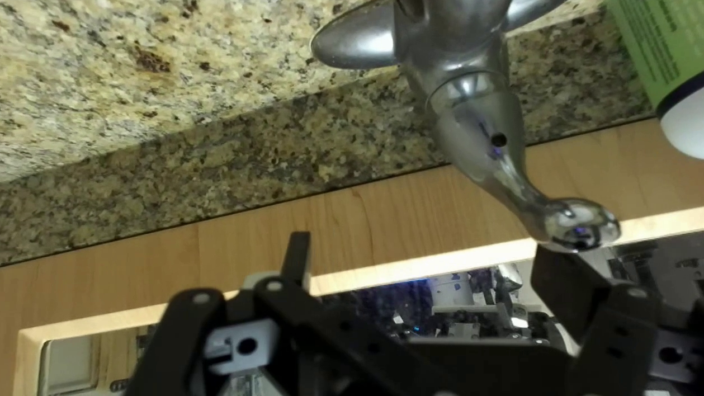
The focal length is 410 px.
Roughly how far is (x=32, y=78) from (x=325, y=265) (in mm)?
208

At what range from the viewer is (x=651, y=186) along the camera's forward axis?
0.229 meters

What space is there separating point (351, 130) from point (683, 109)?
0.179 meters

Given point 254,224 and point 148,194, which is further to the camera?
point 148,194

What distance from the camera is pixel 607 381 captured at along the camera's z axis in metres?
0.074

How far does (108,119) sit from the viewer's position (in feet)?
0.962

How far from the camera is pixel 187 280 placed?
0.292 meters

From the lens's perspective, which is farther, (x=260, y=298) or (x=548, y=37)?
(x=548, y=37)

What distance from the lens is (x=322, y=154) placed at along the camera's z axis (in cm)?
28.6

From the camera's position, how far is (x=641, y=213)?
22.6cm

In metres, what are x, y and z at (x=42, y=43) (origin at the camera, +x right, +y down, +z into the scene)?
(-0.165, -0.082, 0.218)

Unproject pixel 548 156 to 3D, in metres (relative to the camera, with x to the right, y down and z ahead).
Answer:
(0.117, -0.025, 0.246)

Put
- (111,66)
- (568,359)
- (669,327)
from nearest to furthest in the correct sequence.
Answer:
(568,359)
(669,327)
(111,66)

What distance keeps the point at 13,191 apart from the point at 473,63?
0.393 metres

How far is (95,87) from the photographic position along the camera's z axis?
258 millimetres

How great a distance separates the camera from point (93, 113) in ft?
0.930

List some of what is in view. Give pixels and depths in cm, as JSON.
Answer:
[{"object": "chrome faucet", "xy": [456, 31], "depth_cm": 14.7}, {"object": "faucet handle", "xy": [495, 165], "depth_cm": 18.9}, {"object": "green pump bottle", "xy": [663, 48], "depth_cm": 16.6}]

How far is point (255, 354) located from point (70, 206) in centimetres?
30.5
